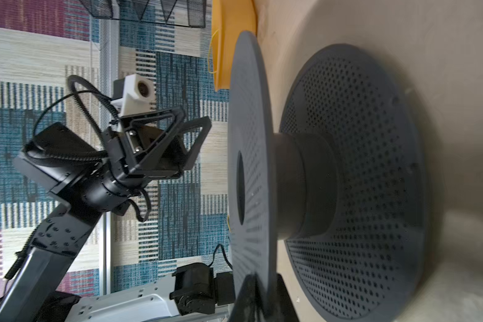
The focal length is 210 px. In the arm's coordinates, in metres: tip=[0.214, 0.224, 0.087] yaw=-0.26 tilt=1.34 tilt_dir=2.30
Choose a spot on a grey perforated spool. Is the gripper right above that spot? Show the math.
Grey perforated spool: pixel (358, 266)
Spot straight below the gripper: (379, 270)
Offset right in the image ≈ -0.016 m
Offset up in the image ≈ -0.003 m
Image right, in the arm's axes = (cos(yaw), sin(yaw)) = (cos(-0.26), sin(-0.26)) = (0.966, -0.257)
Image up, in the arm's axes = (-sin(yaw), cos(yaw)) = (0.257, 0.966)
Move = offset right · image right + offset up · image up = -0.016 · (0.966, -0.257) + (-0.003) · (0.257, 0.966) = (-0.016, 0.001) m
Target = tip + move = (0.214, 0.224) + (-0.016, 0.001) = (0.198, 0.225) m
Length of the move = √((-0.016)² + 0.001²) = 0.016 m
Lined up (within 0.02 m)? 0.016 < 0.02, so yes
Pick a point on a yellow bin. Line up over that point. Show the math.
Yellow bin: pixel (232, 7)
Spot straight below the gripper: (379, 270)
Offset right in the image ≈ -0.217 m
Offset up in the image ≈ 0.315 m
Image right, in the arm's axes = (cos(yaw), sin(yaw)) = (cos(-0.26), sin(-0.26)) = (0.966, -0.257)
Image up, in the arm's axes = (-sin(yaw), cos(yaw)) = (0.257, 0.966)
Move = offset right · image right + offset up · image up = -0.217 · (0.966, -0.257) + 0.315 · (0.257, 0.966) = (-0.129, 0.360) m
Target = tip + move = (0.214, 0.224) + (-0.129, 0.360) = (0.085, 0.584) m
Length of the move = √((-0.129)² + 0.360²) = 0.382 m
Already lined up (within 0.02 m)? 0.382 ≥ 0.02, so no
